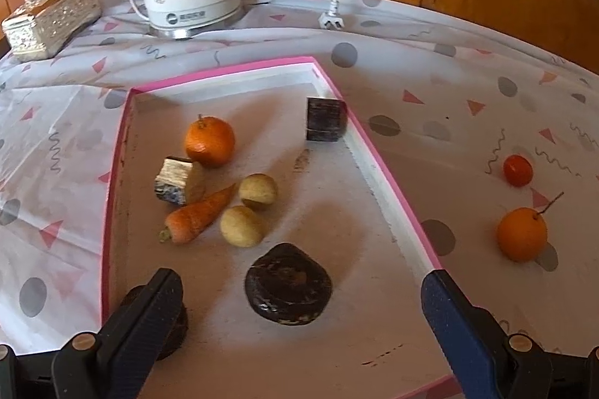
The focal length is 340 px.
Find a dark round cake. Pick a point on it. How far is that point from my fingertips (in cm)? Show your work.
Where the fingertips would meet: at (300, 266), depth ≈ 13.1 cm
Dark round cake: at (290, 283), depth ≈ 17.0 cm
Ahead = object depth − fingertip depth = 17.0 − 13.1 = 3.9 cm
Right of the fingertips ≈ -0.5 cm
Down from the fingertips ≈ 2.0 cm
Straight-line distance = √(ahead² + right² + down²) = √(3.9² + (-0.5)² + 2.0²) = 4.4 cm
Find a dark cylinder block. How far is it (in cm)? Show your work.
Position in the image: (327, 119)
Edges: (326, 142), (327, 98)
Size in pixels = √((327 − 326)² + (142 − 98)²) = 44 px
Physical size ≈ 3.5 cm
Depth = focal length × physical size ÷ size in pixels = 340 × 3.5 ÷ 44 = 27.0 cm
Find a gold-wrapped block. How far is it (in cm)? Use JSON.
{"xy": [179, 180], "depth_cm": 21.3}
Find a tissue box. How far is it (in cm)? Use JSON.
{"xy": [49, 16], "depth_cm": 39.5}
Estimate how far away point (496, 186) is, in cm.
26.4
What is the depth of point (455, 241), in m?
0.224
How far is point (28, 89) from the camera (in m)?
0.359
